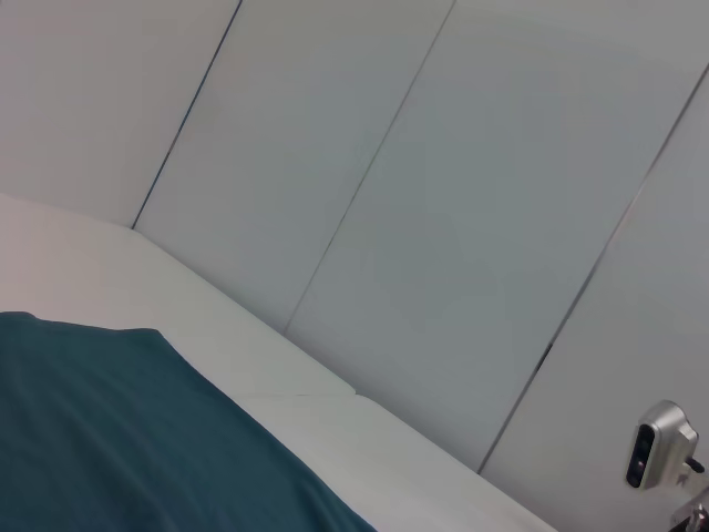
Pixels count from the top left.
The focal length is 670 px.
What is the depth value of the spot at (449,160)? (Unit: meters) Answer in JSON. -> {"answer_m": 1.008}
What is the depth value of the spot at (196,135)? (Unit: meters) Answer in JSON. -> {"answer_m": 1.214}
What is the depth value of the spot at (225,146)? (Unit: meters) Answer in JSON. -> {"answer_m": 1.186}
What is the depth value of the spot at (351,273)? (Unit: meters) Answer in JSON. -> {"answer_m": 1.059}
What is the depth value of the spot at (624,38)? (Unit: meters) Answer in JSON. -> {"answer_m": 0.919}
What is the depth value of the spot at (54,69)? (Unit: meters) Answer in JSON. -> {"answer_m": 1.002}
